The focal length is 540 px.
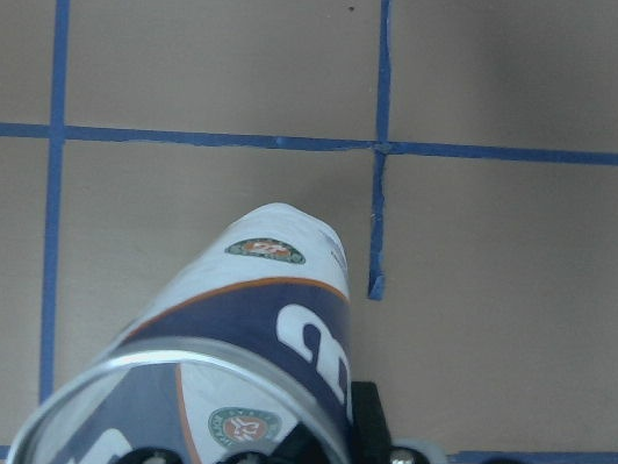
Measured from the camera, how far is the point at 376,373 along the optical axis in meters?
0.41

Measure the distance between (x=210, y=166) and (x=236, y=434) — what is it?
0.823 feet

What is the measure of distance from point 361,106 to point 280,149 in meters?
0.07

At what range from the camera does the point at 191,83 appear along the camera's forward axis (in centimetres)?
40.2

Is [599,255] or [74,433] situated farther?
[599,255]

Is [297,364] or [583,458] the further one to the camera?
[583,458]

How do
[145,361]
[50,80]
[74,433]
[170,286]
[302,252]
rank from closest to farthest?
[145,361], [74,433], [170,286], [302,252], [50,80]

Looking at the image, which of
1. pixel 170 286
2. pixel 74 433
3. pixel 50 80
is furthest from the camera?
pixel 50 80

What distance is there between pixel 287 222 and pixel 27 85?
0.908 ft

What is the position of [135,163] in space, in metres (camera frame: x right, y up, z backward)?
(-0.131, 0.052, -0.404)

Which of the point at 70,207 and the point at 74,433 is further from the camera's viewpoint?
the point at 70,207

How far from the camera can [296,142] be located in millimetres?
404

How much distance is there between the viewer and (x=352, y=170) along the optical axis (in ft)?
1.33

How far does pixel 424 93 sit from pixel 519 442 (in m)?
0.28

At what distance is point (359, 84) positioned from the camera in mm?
404

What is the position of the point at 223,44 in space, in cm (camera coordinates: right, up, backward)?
(-6.4, 14.1, -40.2)

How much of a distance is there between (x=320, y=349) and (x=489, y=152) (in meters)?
0.30

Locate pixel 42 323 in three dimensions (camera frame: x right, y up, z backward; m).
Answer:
(-0.203, -0.070, -0.407)

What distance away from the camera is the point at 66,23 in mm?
399

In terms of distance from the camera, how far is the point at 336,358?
155mm

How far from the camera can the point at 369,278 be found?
0.41 meters

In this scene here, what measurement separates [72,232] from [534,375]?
36.7 cm

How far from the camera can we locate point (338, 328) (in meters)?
0.17
